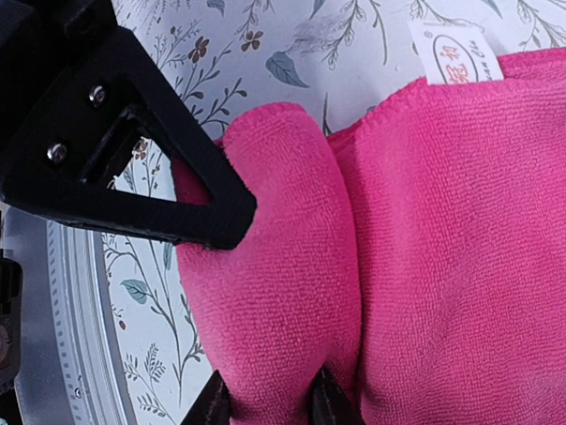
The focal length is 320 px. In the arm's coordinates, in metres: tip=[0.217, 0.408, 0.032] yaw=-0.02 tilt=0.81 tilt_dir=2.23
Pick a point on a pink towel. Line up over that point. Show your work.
Pink towel: pixel (398, 262)
Spot straight below the gripper: (272, 380)
Offset right in the image ≈ 0.037 m
Offset up in the image ≈ 0.037 m
Image right, in the arm's axes = (cos(yaw), sin(yaw)) = (cos(-0.02), sin(-0.02)) = (1.000, -0.020)
Image up, in the arm's axes = (-sin(yaw), cos(yaw)) = (0.020, 1.000)
Move = offset right × image right + offset up × image up = 0.037 × (1.000, -0.020) + 0.037 × (0.020, 1.000) = (0.038, 0.036) m
New position = tip + move = (0.217, 0.408) + (0.038, 0.036) = (0.255, 0.444) m
Length of the move = √(0.038² + 0.036²) = 0.052 m
Lined up to begin with (within 0.02 m)? 0.052 ≥ 0.02, so no
